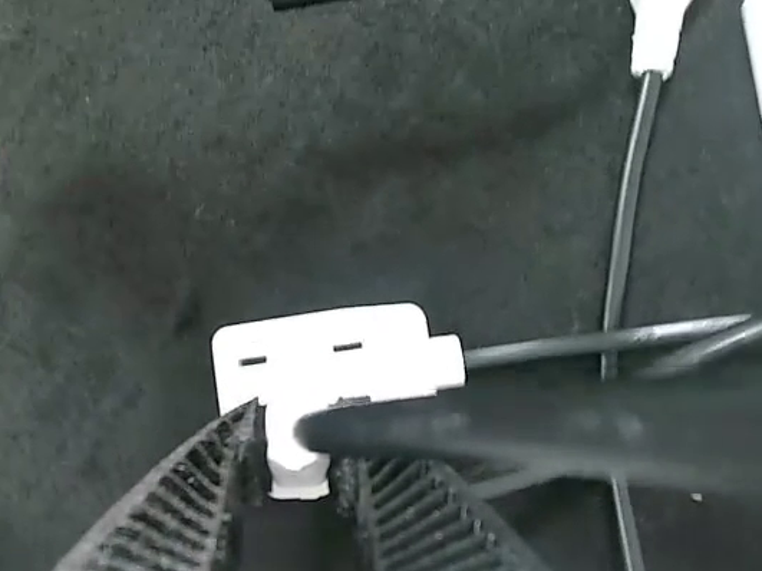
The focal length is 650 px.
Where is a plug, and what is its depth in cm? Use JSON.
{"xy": [297, 472], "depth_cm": 12.1}
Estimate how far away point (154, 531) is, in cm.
9.5
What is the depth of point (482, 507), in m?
0.098
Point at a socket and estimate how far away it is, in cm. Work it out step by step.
Pixel: (320, 359)
Endpoints: (266, 413), (464, 382)
Apparent size = sqrt((464 - 266)^2 + (413 - 382)^2) = 200 px
True size ≈ 4.2 cm
Depth = focal length * true size / apparent size = 650 * 4.2 / 200 = 13.7 cm
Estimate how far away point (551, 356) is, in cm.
15.6
